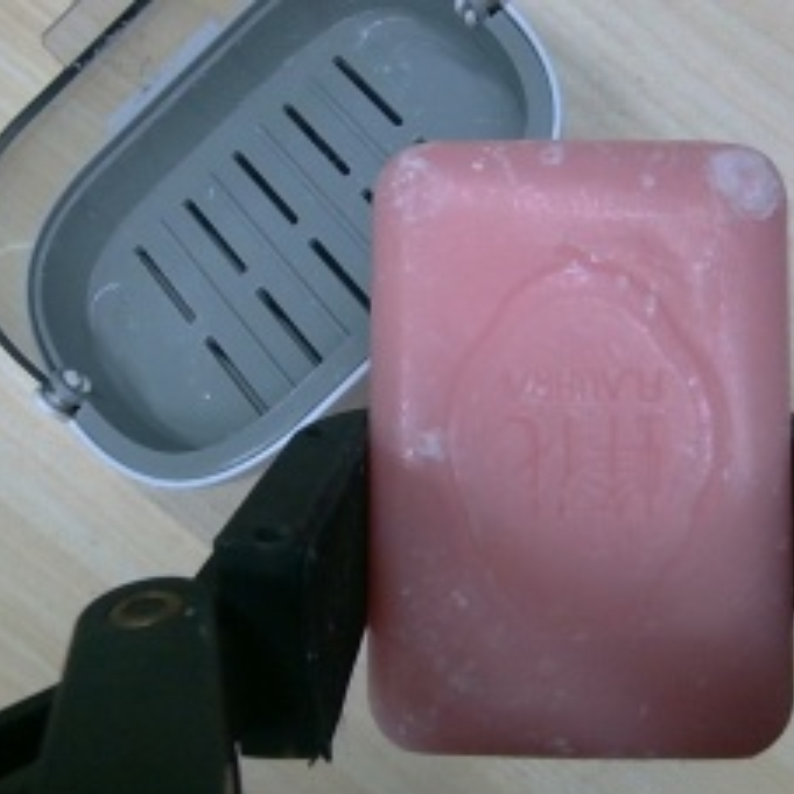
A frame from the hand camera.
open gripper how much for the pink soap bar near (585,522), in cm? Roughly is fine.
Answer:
around 5 cm
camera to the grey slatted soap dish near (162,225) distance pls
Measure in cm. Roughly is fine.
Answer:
around 18 cm
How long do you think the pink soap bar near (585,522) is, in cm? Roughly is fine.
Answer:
around 7 cm
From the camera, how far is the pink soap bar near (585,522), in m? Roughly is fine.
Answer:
around 0.09 m
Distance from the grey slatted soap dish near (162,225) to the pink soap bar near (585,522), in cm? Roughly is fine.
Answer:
around 14 cm
